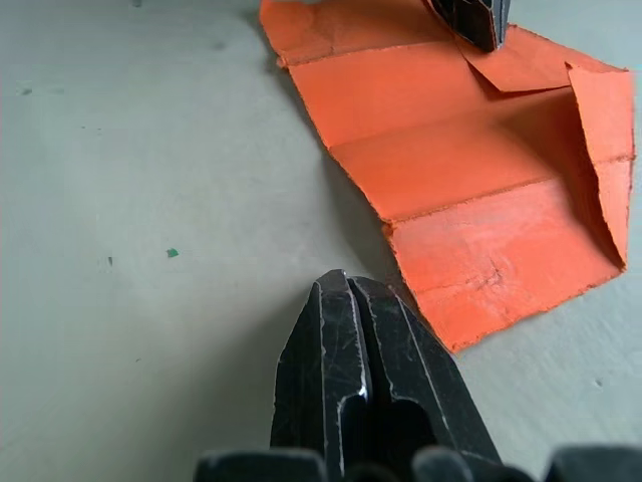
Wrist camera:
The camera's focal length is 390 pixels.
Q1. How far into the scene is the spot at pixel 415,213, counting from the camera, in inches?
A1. 4

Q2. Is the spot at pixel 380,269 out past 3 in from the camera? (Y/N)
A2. Y

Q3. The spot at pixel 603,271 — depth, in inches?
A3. 4

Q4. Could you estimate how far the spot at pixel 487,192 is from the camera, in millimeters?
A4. 118

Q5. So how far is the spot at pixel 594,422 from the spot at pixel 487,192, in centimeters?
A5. 7

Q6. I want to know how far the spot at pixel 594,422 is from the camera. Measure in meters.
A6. 0.09

